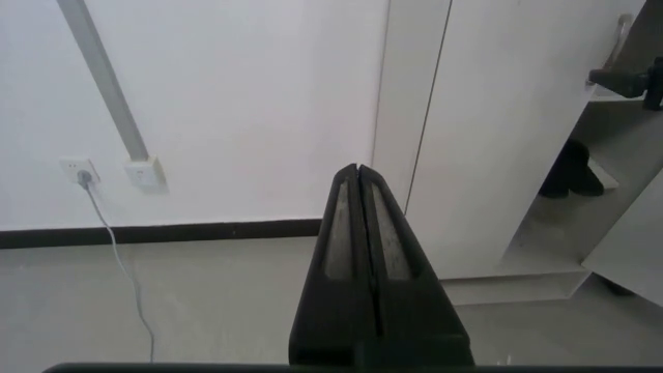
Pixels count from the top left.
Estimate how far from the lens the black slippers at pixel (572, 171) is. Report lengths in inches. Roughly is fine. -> Roughly 27 in from the viewpoint.
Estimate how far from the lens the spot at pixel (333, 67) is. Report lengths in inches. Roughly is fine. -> Roughly 27 in from the viewpoint.
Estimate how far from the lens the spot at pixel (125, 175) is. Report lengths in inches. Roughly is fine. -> Roughly 31 in from the viewpoint.
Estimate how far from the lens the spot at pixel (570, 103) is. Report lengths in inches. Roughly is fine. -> Roughly 19 in from the viewpoint.
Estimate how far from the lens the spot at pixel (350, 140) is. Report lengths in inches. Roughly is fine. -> Roughly 31 in from the viewpoint.
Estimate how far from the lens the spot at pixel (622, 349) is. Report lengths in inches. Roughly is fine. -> Roughly 32 in from the viewpoint.
